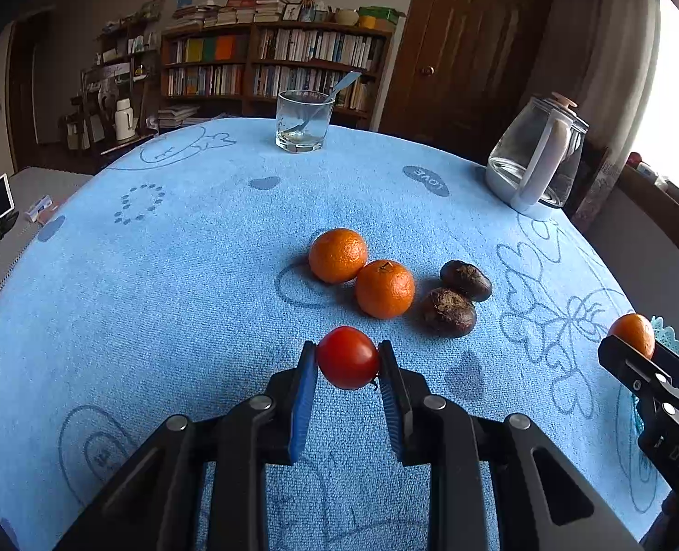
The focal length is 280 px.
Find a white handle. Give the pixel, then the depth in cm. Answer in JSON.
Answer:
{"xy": [537, 156], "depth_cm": 28.2}

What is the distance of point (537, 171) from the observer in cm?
28.1

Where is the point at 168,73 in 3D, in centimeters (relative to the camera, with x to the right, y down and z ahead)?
(-130.5, -152.1, 142.1)

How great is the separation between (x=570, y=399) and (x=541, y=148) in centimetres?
30.2

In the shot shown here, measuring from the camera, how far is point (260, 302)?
174 millimetres

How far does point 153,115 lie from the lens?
157.4 cm

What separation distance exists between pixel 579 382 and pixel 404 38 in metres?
1.87

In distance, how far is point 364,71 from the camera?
128.8cm

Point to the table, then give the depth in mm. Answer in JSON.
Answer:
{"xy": [165, 272], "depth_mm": 171}

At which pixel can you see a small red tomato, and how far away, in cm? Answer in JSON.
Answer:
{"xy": [347, 358], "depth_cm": 10.7}

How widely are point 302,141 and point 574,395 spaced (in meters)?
0.42

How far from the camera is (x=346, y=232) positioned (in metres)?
0.19

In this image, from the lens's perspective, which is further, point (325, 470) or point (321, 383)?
point (321, 383)

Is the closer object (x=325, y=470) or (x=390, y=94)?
(x=325, y=470)

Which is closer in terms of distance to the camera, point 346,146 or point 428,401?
point 428,401

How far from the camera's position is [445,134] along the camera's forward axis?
5.193ft

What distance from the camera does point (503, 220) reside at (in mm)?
319

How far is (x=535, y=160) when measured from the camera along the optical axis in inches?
11.32

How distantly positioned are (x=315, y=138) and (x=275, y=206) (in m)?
0.17

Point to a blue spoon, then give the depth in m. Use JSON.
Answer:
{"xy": [345, 83], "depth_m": 0.278}

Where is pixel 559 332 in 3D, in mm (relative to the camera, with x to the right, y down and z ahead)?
(203, 53, 200)
